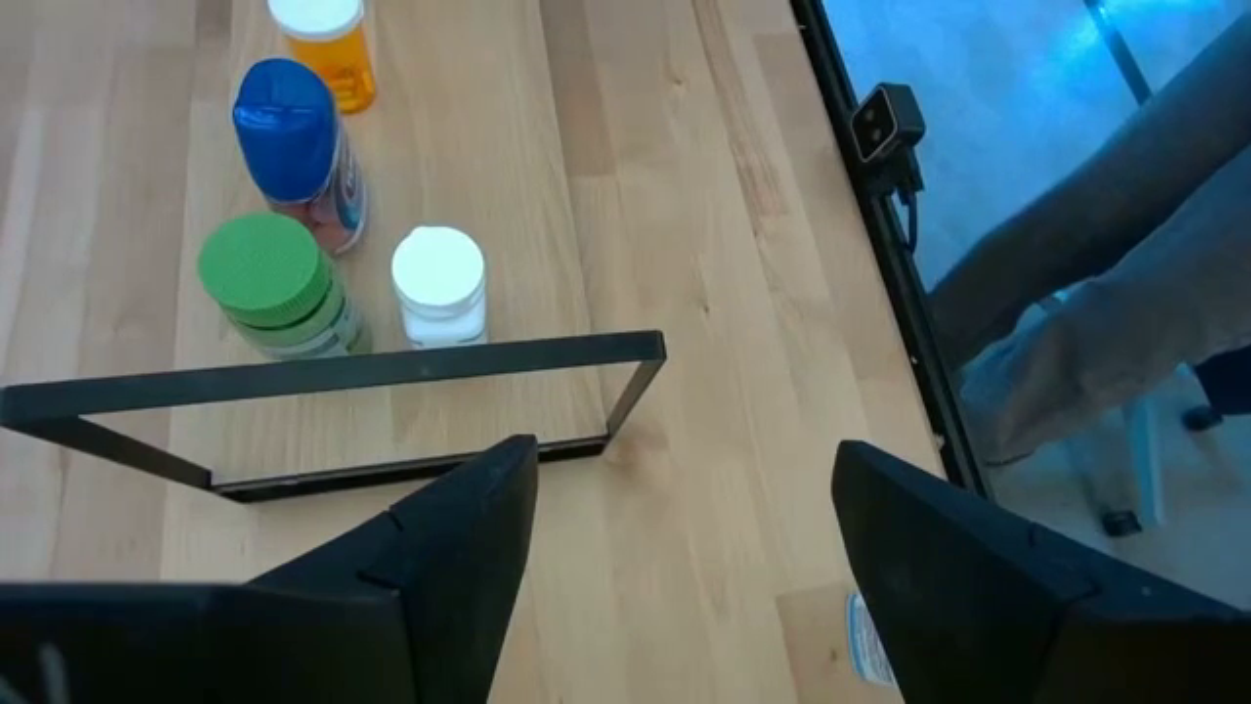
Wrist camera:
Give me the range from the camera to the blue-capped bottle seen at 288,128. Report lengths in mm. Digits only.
277

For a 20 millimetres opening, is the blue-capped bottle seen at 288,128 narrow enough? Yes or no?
no

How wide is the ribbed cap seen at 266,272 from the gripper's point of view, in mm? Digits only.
48

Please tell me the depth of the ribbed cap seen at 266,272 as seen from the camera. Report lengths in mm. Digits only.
249

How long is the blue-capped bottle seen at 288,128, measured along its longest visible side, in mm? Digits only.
97

